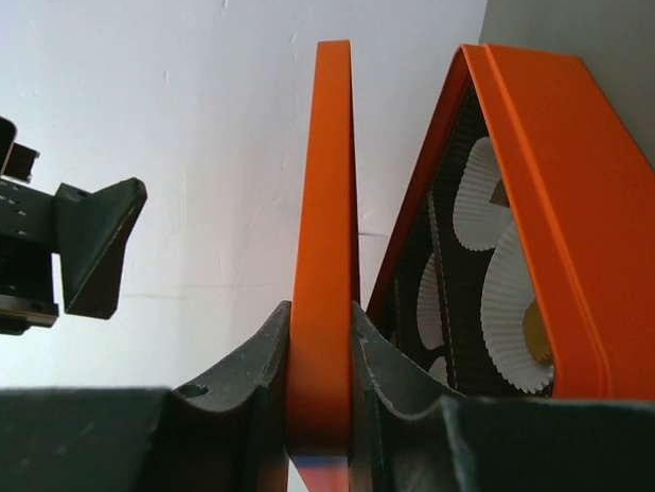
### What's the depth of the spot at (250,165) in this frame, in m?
0.474 m.

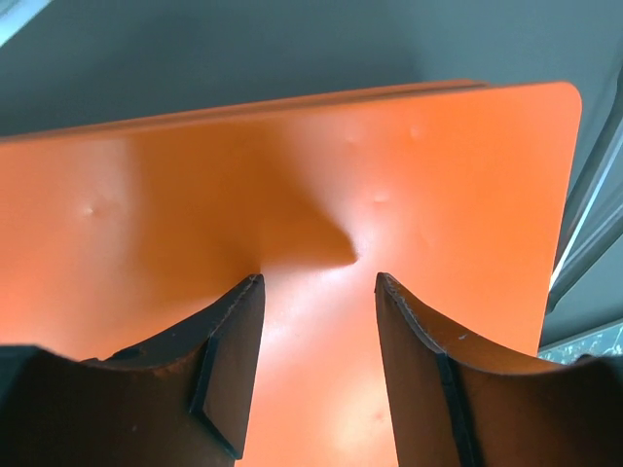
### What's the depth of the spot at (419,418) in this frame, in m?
0.084 m.

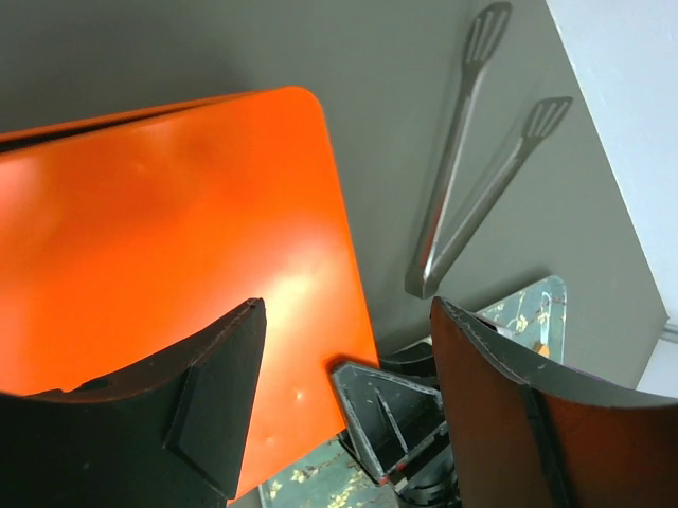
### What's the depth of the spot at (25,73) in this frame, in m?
0.212 m.

